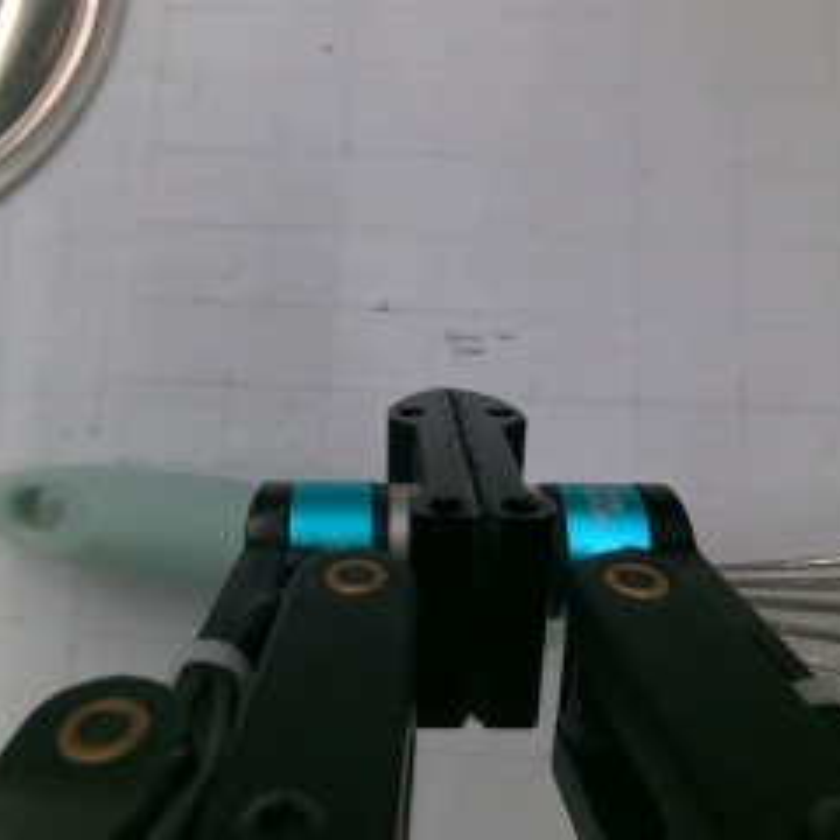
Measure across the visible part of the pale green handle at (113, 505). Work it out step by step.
Real size ≈ 2.1 cm
Endpoints: (106, 568), (118, 467)
Apparent size = √((118 - 106)² + (568 - 467)²) = 102 px
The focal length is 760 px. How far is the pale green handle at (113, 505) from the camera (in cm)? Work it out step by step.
Distance = focal length · real size / apparent size = 760 · 2.1 / 102 = 15.6 cm
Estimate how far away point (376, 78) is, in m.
0.189
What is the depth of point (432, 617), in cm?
7.4
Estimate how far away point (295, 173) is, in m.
0.187
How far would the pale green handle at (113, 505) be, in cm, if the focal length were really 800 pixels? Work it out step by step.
Distance = focal length · real size / apparent size = 800 · 2.1 / 102 = 16.5 cm
